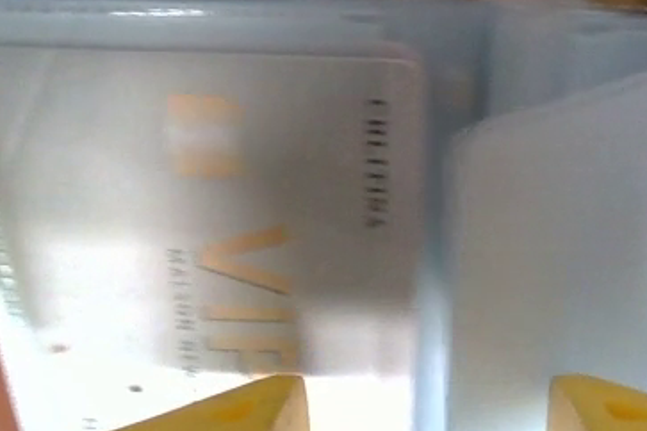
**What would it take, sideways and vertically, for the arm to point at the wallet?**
Right by 0.0 centimeters / up by 2.8 centimeters.

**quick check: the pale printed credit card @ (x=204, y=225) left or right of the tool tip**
Left.

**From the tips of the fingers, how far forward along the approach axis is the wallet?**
1.0 centimeters.

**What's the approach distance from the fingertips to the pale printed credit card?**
0.9 centimeters.

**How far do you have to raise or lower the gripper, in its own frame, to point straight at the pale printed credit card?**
Up by 2.3 centimeters.

